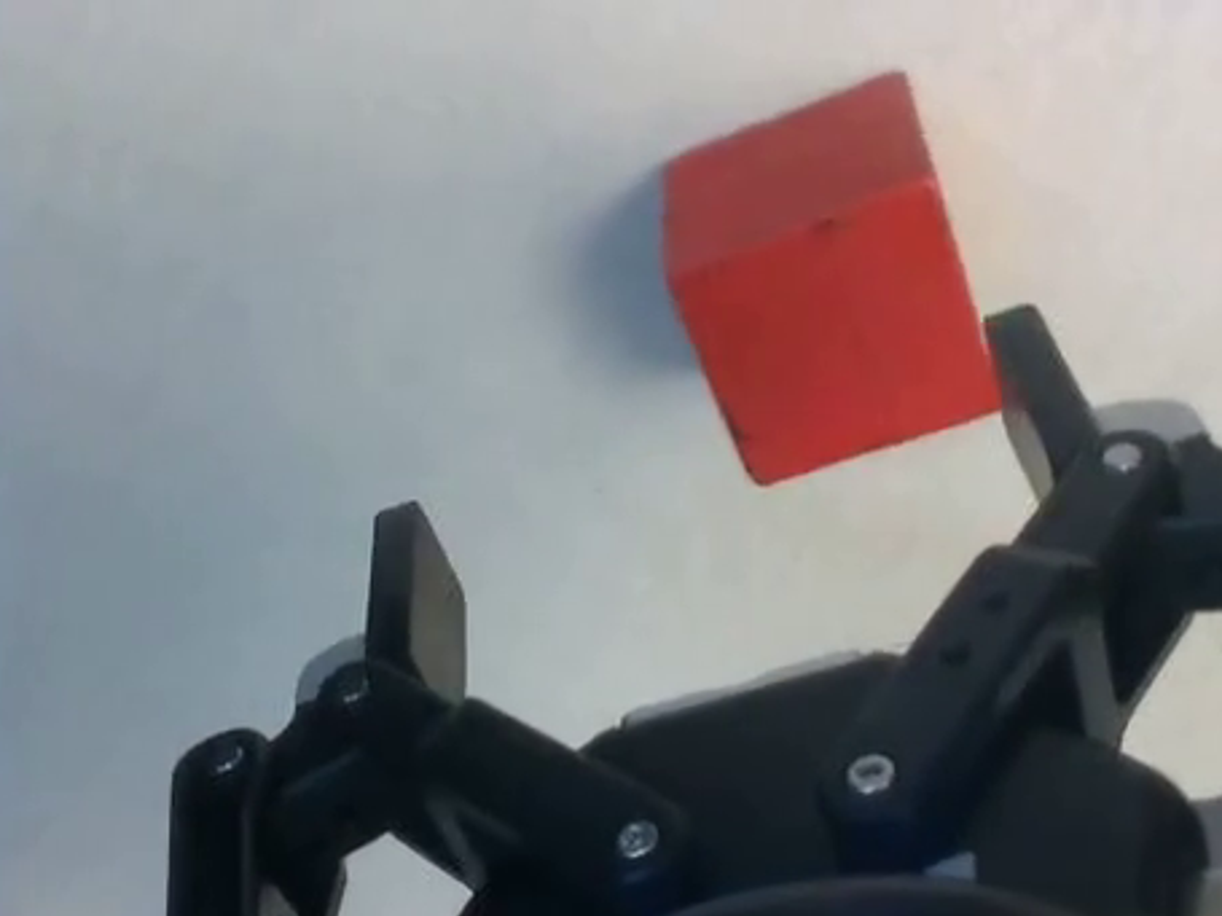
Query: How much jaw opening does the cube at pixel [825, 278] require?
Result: Somewhere near 48 millimeters.
